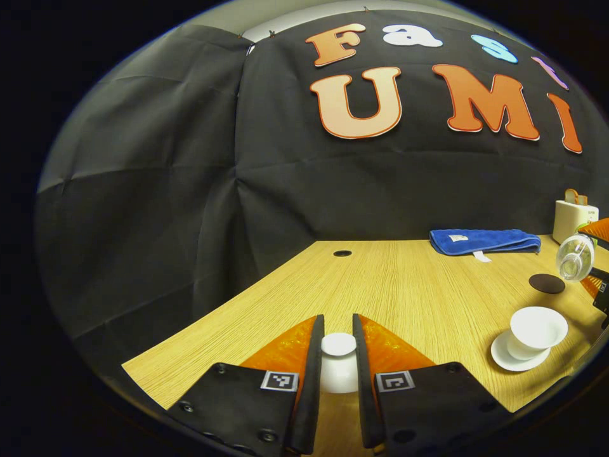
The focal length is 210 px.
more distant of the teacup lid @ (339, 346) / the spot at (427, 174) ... The spot at (427, 174)
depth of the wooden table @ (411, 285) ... 36.0 cm
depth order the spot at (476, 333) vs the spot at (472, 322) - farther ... The spot at (472, 322)
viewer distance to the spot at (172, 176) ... 49.6 cm
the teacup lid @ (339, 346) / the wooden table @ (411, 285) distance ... 33.1 cm
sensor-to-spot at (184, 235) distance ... 54.3 cm
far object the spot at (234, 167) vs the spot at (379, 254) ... The spot at (234, 167)
